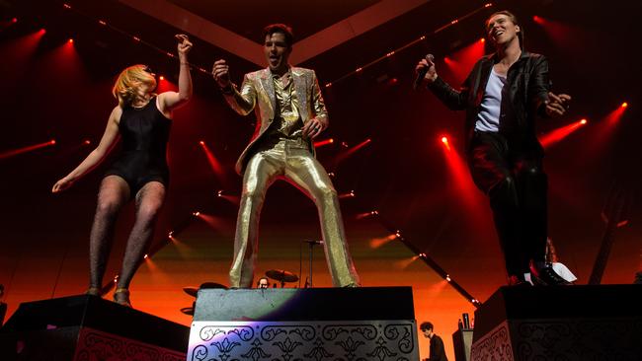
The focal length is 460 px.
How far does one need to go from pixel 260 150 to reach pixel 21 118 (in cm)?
700

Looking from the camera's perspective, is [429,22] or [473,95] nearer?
[473,95]

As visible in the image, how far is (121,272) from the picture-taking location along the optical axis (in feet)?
10.0

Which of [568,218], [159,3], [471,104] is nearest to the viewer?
[471,104]

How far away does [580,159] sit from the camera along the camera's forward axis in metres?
9.20

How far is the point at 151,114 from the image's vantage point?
357 centimetres

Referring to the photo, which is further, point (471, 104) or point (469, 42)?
point (469, 42)

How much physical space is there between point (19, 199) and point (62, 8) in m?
3.49

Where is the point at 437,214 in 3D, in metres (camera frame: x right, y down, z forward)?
(2.50, 0.73, 9.94)

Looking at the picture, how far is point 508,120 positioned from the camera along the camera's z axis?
3012 millimetres

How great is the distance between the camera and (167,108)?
143 inches

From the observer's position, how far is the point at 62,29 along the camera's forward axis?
7.86m

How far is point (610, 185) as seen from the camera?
890cm

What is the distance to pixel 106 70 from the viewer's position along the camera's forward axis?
339 inches

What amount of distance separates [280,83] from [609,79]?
7791mm

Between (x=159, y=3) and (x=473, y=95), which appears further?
(x=159, y=3)

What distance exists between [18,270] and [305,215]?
5.50 meters

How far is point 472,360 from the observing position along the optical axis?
3.01 meters

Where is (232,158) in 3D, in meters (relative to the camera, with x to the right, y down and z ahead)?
(-1.92, -0.48, 10.00)

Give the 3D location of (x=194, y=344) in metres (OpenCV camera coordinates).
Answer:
(-0.65, 0.84, 2.35)

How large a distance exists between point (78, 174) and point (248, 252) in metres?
1.57

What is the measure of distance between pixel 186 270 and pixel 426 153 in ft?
18.6

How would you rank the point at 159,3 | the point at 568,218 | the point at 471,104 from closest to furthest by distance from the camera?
the point at 471,104 → the point at 159,3 → the point at 568,218
